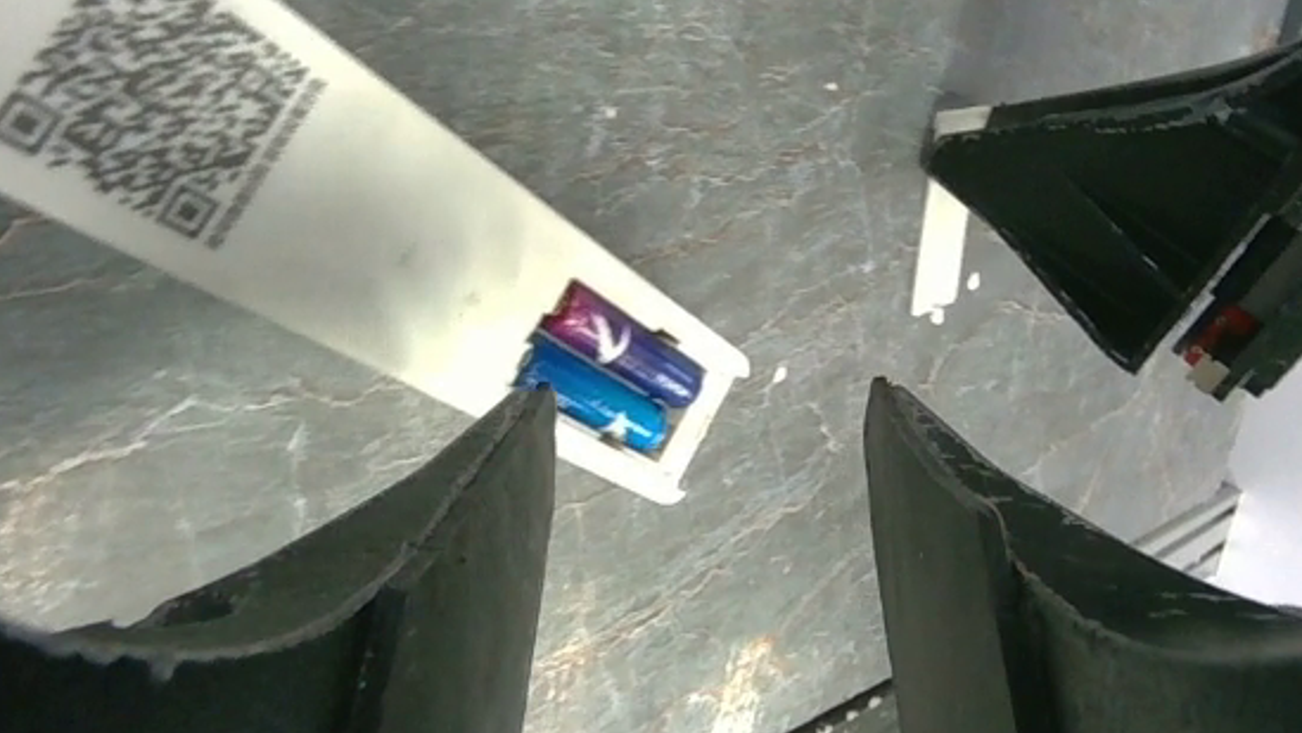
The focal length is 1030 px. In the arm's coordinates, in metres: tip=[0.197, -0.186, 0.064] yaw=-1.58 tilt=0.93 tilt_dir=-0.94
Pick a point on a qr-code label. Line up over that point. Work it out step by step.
Qr-code label: at (160, 100)
Going straight down, the gripper lands at: (544, 338)
Offset right in the picture ≈ -0.054 m
Offset up in the picture ≈ 0.050 m
Picture right, in the arm's axes = (cos(yaw), sin(yaw)) = (cos(-1.58), sin(-1.58)) = (-0.009, -1.000)
Picture up, in the arm's axes = (-sin(yaw), cos(yaw)) = (1.000, -0.009)
Move = offset right × picture right + offset up × picture up = -0.054 × (-0.009, -1.000) + 0.050 × (1.000, -0.009) = (0.050, 0.054) m
Goal = tip + move = (0.197, -0.186) + (0.050, 0.054) = (0.247, -0.132) m
Distance to move = √(0.050² + 0.054²) = 0.074 m
Already lined up (within 0.02 m)? 0.074 ≥ 0.02, so no
